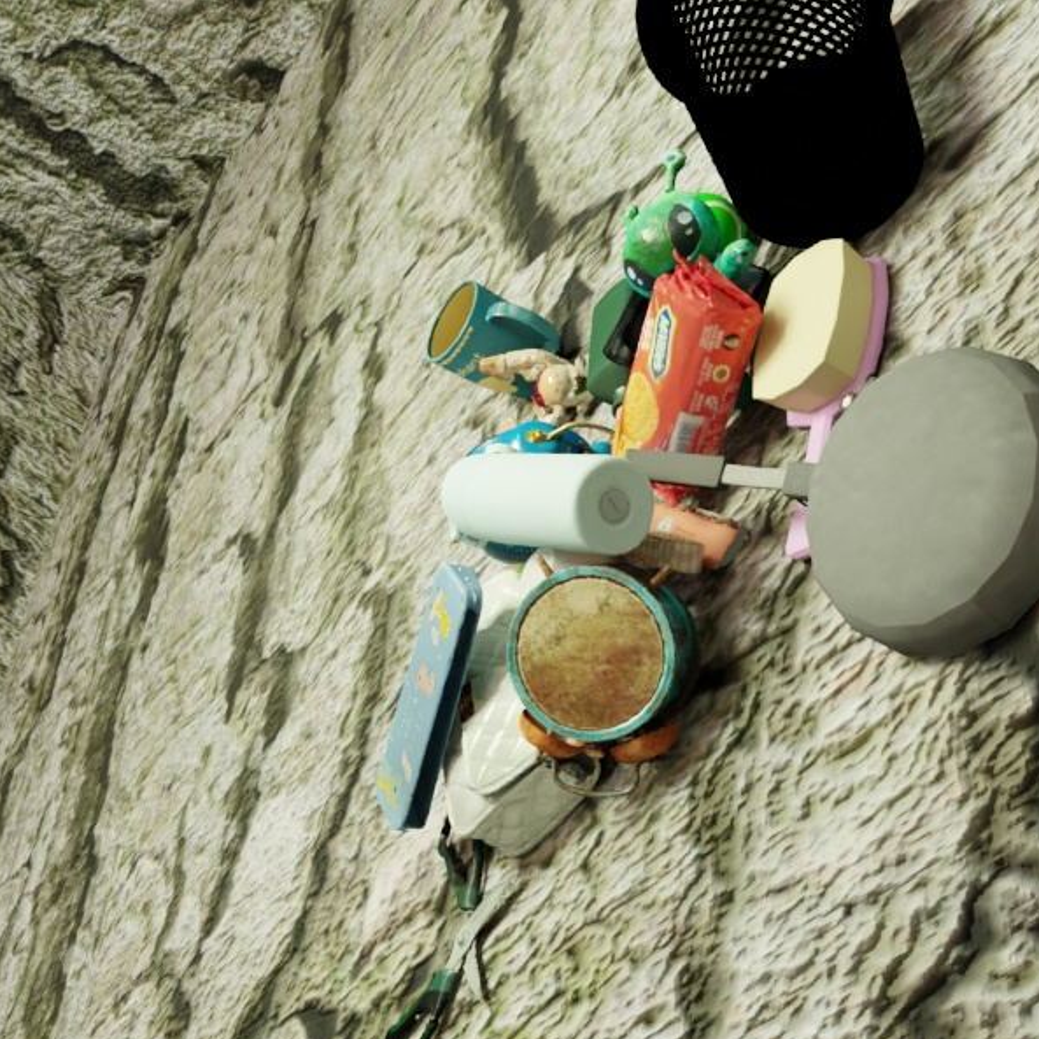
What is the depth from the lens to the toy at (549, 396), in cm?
140.0
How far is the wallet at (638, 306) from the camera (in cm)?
122.5
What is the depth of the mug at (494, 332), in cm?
147.4
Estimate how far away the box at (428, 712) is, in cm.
118.1
